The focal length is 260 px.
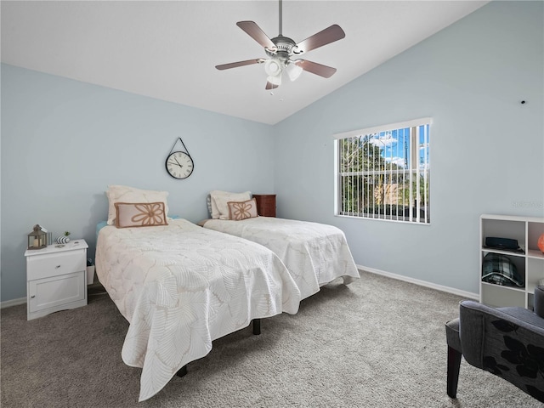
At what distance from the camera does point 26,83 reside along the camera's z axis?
2.72 meters

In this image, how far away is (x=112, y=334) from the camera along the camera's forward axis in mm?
2133

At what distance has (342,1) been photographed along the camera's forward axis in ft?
7.84

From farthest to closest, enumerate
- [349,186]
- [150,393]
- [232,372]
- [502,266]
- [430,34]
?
1. [349,186]
2. [430,34]
3. [502,266]
4. [232,372]
5. [150,393]

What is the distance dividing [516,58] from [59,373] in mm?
4576

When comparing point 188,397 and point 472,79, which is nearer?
point 188,397

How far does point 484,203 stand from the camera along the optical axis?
2.74 metres

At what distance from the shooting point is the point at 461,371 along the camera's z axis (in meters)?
1.71

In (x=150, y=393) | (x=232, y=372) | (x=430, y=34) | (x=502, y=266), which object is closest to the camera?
(x=150, y=393)

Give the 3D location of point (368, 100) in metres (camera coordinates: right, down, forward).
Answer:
(1.34, -1.43, 3.62)

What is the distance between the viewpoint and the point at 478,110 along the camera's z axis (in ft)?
9.00

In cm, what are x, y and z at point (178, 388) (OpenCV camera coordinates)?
(-56, 109, 155)

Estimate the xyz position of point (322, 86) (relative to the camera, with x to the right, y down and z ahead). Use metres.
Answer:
(0.74, -1.73, 3.83)

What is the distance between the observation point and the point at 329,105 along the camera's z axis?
4074 millimetres

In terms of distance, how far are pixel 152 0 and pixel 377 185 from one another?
319 cm

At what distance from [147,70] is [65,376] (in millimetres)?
2935

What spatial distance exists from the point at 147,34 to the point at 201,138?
1741 mm

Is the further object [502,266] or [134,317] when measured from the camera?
[502,266]

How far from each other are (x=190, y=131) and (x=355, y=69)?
2.50 m

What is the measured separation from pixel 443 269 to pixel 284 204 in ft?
8.72

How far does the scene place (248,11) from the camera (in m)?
2.35

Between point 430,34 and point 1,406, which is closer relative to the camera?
point 1,406

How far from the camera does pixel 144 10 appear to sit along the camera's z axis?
7.15 feet
